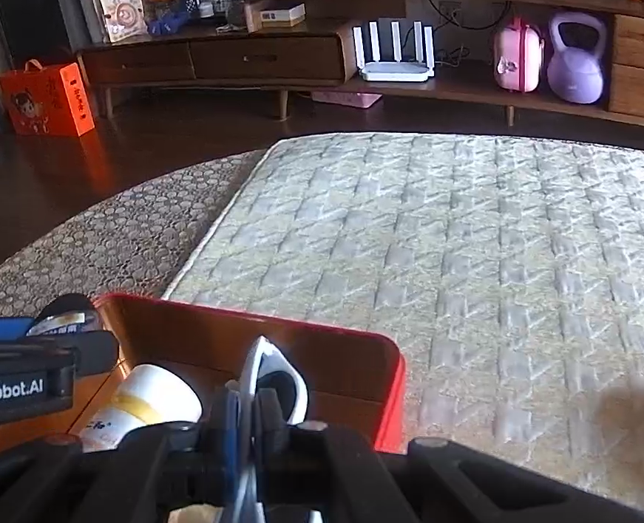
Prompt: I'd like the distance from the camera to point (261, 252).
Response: 436 mm.

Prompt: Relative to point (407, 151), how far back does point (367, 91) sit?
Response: 1176 mm.

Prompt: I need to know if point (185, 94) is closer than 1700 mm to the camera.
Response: No.

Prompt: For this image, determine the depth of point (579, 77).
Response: 1393 mm.

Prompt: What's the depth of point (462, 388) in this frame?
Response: 306 mm.

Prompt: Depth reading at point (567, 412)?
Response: 282 mm.

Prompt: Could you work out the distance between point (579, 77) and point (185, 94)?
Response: 1599 mm.

